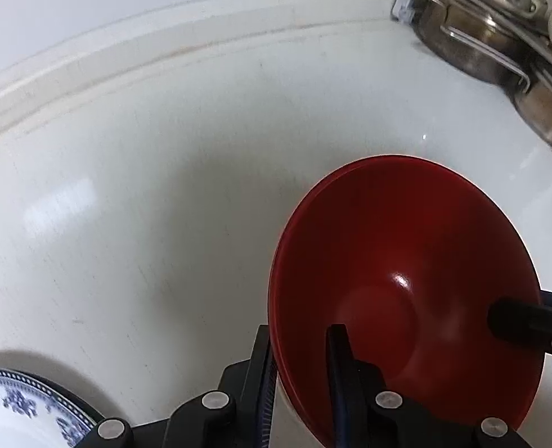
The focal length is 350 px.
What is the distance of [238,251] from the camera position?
0.821ft

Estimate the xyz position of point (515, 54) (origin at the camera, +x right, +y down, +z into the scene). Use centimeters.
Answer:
(35.6, -26.9, 38.8)

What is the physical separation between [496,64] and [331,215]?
1.600 feet

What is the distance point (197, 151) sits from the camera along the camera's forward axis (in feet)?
0.969

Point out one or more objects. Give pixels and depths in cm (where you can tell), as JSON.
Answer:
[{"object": "white counter", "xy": [147, 180], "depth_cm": 27.4}, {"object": "red bowl", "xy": [395, 270], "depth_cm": 16.0}, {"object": "blue-and-white plate", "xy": [1, 428]}]

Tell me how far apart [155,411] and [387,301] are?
6.16 inches

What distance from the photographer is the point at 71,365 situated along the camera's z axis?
0.191 meters

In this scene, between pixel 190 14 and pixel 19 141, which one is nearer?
pixel 19 141

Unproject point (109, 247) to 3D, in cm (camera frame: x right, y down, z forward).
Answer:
(-12.6, 1.6, 23.9)

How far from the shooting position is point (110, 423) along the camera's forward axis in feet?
0.219

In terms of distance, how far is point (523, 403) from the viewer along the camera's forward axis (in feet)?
0.321

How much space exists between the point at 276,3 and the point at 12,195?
0.379 meters

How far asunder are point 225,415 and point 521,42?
1.880 feet

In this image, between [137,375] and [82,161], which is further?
[82,161]

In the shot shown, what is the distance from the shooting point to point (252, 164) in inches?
11.55

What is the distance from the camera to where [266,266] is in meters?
0.247

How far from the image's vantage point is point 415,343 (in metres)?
0.154

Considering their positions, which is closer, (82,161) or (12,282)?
(12,282)
